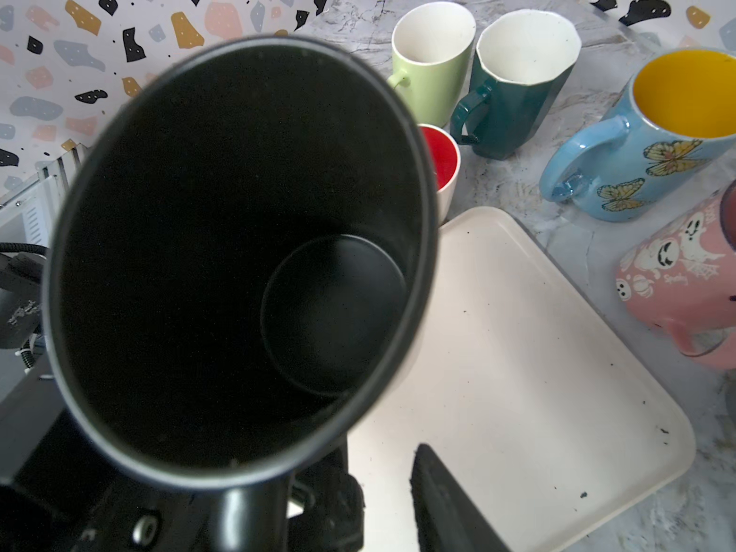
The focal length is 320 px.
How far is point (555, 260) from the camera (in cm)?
32.9
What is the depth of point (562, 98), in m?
0.385
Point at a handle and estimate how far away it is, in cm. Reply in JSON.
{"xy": [248, 515], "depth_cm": 5.9}
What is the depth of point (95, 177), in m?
0.069
